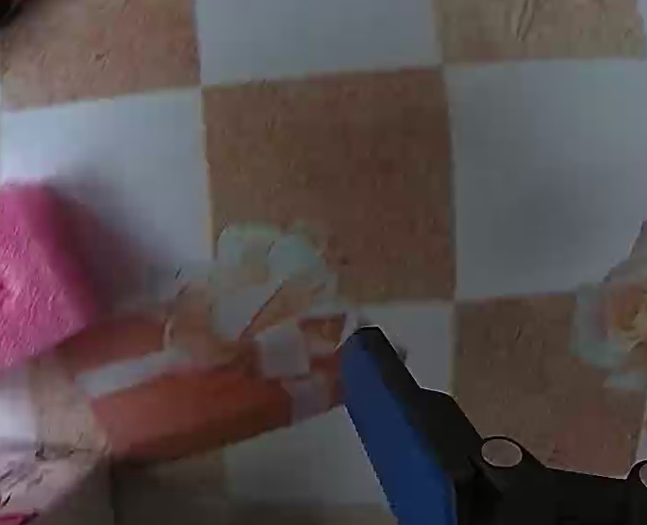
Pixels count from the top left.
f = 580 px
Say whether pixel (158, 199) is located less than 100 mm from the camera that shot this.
no

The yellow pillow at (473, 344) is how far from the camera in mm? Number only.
yellow pillow not visible

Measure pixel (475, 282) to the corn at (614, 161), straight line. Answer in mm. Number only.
corn not visible

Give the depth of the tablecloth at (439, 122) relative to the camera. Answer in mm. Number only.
150

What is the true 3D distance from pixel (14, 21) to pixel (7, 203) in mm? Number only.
62

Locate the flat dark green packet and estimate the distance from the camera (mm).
not in frame

